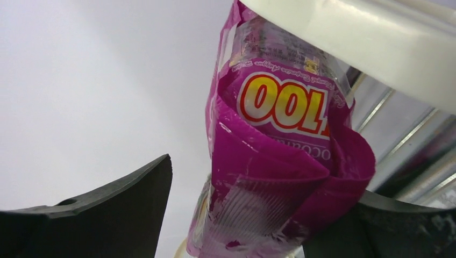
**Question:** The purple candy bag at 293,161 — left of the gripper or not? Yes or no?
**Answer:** No

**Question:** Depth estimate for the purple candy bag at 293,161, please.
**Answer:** 67 mm

